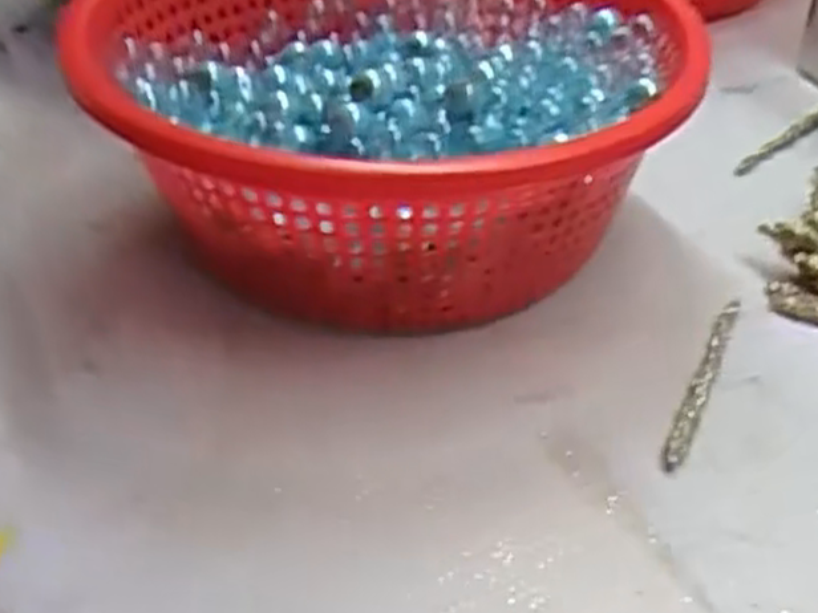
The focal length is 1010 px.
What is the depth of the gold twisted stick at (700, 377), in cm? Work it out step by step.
Edge pixels: (731, 300), (667, 474)
Actual span ≈ 10.5 cm
Span in pixels = √((731 - 667)² + (474 - 300)²) = 185 px
Depth = focal length · actual span / span in pixels = 1010 · 10.5 / 185 = 57.3 cm
